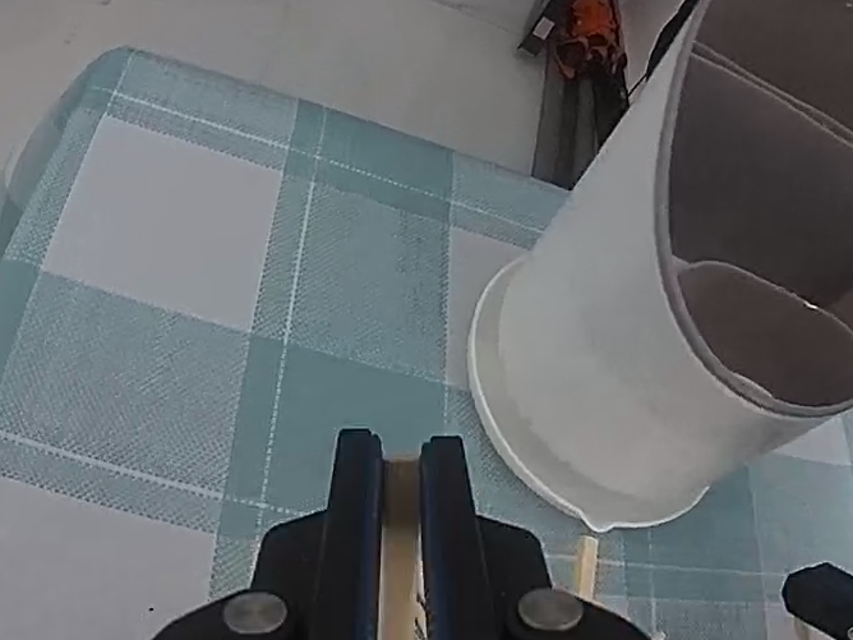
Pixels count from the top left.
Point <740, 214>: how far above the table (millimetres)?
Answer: 107 mm
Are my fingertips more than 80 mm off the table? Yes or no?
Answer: yes
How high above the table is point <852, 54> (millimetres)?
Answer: 158 mm
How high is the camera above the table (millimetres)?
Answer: 232 mm
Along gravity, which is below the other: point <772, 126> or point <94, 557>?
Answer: point <94, 557>
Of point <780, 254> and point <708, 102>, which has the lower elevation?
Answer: point <780, 254>
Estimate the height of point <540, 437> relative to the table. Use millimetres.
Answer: 27 mm
